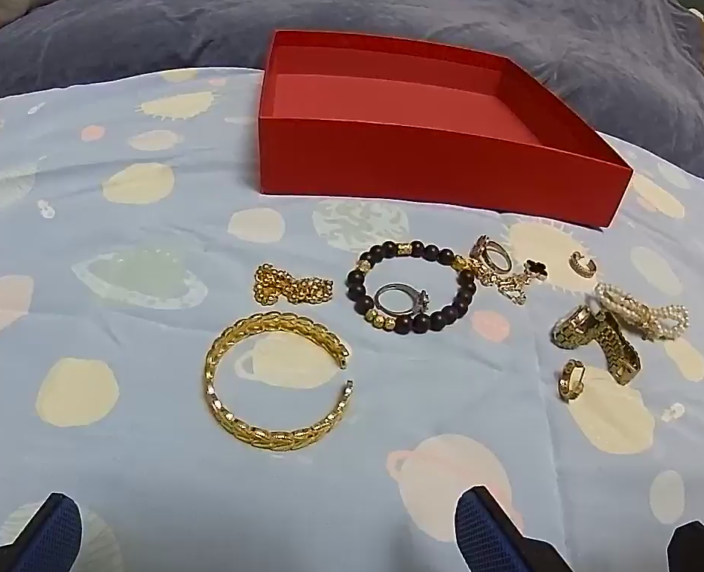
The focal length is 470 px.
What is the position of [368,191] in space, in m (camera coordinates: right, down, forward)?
(0.010, -0.055, 0.271)

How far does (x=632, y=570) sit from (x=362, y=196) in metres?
0.235

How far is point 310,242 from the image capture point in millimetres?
238

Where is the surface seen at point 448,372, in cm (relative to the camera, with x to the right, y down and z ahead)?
(4.1, 3.5, 18.9)

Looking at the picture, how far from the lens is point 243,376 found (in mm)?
172

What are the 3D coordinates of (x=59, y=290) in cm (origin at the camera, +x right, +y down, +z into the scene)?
(-13.8, -0.2, 19.2)

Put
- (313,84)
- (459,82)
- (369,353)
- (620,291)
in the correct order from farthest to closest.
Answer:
(459,82), (313,84), (620,291), (369,353)

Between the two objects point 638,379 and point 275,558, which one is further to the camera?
point 638,379

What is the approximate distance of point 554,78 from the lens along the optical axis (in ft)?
2.684

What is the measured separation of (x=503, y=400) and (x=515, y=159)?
0.149 m

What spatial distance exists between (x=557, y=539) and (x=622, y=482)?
4.5 centimetres

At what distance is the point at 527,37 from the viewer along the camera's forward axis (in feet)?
2.817

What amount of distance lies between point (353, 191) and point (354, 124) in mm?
43

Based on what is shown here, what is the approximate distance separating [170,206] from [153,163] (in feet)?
0.186

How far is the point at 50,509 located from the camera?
81 mm

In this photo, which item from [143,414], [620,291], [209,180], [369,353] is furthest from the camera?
[209,180]

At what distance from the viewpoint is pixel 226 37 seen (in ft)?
2.514

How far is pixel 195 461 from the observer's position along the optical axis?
5.66 inches

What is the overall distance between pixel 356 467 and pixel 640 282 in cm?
23.2

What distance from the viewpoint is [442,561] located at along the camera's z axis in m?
0.130

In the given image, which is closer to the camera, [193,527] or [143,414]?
[193,527]

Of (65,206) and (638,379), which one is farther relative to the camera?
(65,206)

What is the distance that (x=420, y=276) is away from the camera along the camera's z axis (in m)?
0.232
